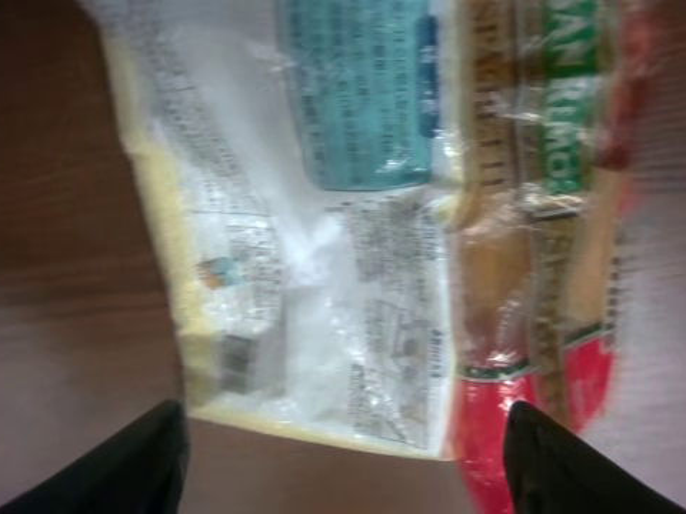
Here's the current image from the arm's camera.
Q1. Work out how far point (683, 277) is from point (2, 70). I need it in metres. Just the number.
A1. 0.296

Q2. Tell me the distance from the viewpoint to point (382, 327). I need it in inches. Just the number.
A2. 6.6

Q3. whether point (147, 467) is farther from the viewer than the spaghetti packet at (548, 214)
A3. no

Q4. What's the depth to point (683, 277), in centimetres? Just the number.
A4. 20.0

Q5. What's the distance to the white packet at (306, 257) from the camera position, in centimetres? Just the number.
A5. 17.0

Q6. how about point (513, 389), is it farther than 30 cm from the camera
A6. no

